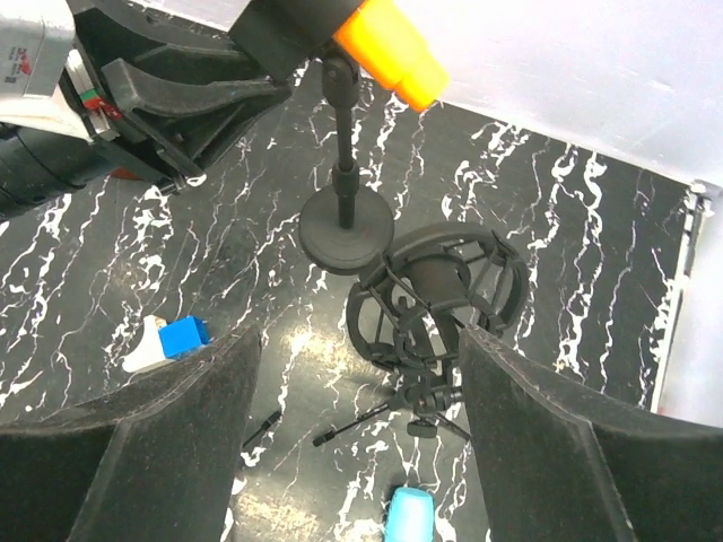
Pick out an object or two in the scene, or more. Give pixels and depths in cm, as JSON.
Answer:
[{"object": "shock-mount holder", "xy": [436, 298], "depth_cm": 20.6}]

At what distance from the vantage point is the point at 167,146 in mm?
230

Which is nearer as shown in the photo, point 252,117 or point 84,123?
point 84,123

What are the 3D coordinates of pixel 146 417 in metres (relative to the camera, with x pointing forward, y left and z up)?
(0.073, 0.036, -0.024)

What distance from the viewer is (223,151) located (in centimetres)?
28.9

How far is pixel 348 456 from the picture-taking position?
17.98 inches

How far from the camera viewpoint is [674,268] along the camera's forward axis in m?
0.52

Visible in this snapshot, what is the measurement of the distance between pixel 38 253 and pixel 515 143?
579 mm

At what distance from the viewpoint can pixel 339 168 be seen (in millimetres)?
366

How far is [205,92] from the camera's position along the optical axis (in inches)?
9.16

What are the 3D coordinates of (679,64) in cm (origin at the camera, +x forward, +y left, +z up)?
(41.7, -30.2, 20.1)

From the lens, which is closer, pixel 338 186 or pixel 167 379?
pixel 167 379

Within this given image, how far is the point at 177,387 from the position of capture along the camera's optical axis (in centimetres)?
9.0

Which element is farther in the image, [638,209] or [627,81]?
[638,209]

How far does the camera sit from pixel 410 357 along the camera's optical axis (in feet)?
0.79

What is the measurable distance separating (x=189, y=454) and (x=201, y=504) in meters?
0.02

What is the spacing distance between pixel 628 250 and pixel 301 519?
18.64 inches

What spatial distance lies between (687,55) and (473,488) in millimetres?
464
